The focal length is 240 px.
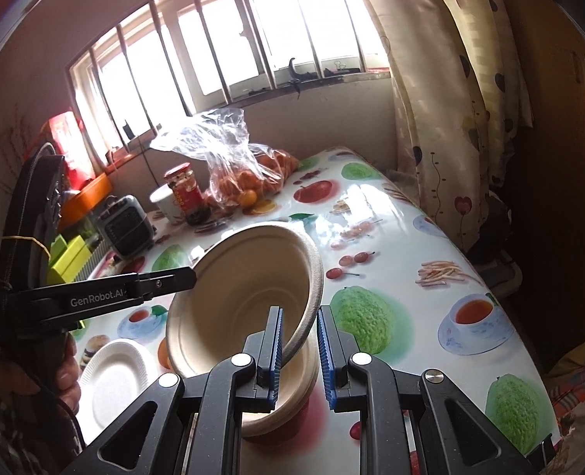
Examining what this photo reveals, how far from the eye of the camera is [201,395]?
6.1 centimetres

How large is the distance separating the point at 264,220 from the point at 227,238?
0.839 feet

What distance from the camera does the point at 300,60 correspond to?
2.000ft

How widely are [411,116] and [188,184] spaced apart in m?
0.502

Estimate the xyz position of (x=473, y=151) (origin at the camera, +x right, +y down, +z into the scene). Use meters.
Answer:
(0.364, -0.182, 0.359)

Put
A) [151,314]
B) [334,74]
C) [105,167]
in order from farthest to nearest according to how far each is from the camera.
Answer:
[105,167]
[334,74]
[151,314]

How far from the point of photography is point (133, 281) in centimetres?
11.0

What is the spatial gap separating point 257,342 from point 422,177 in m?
0.508

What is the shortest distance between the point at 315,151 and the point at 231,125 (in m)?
0.280

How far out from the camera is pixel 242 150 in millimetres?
517

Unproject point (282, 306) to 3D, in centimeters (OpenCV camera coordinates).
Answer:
(-0.8, 5.4, 18.1)

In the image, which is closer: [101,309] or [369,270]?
[101,309]

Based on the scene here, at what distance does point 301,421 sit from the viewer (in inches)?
6.41

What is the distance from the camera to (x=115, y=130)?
62.7cm

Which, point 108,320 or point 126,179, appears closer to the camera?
point 108,320

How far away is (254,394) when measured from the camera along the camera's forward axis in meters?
0.064

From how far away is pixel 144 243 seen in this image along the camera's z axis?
506 mm

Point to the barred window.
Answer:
(228, 54)
